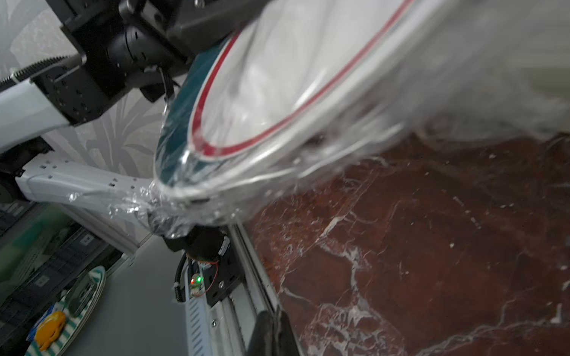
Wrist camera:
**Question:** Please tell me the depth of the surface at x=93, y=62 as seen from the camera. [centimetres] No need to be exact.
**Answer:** Around 23 cm.

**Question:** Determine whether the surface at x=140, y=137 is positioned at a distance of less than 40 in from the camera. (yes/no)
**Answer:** yes

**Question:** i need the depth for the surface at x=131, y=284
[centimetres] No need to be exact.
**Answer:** The camera is 59 cm from the surface at x=131, y=284.

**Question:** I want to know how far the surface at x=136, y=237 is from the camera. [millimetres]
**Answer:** Its depth is about 704 mm.

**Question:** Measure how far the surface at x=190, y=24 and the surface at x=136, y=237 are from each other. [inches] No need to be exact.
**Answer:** About 28 in apart.

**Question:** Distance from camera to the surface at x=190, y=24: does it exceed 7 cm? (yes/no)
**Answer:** yes

